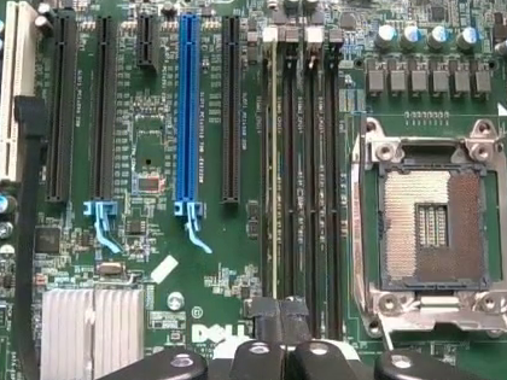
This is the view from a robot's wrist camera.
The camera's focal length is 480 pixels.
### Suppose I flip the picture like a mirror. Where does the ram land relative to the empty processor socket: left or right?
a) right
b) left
a

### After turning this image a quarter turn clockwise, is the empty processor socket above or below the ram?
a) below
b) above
a

